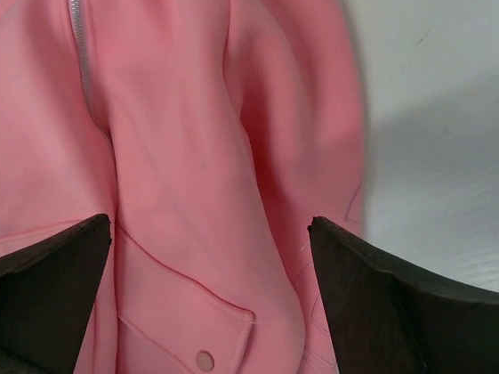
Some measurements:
How far is the jacket from the end effector fingertips?
5.5 inches

What's the range from the camera to the snap button at pixel (x=205, y=361)?
10.5 inches

